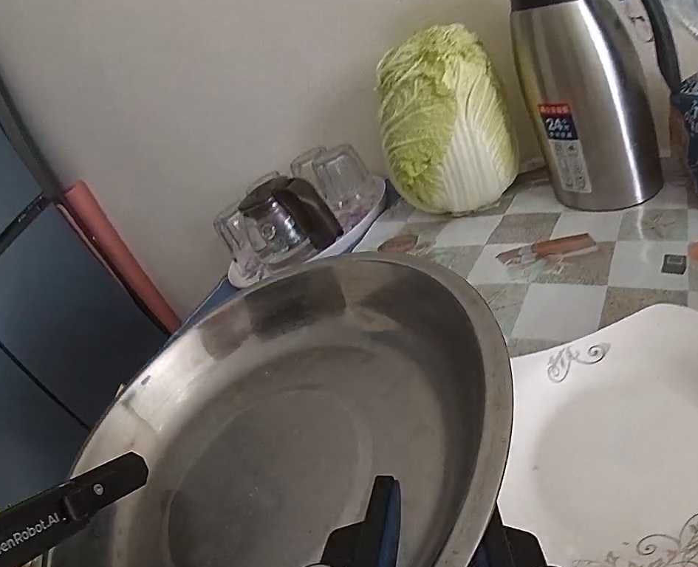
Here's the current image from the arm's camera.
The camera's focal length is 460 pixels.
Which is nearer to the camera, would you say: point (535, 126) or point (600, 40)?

point (600, 40)

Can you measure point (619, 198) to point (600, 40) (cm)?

15.1cm

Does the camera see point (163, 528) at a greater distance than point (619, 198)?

no

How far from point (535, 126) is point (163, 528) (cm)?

43.3cm

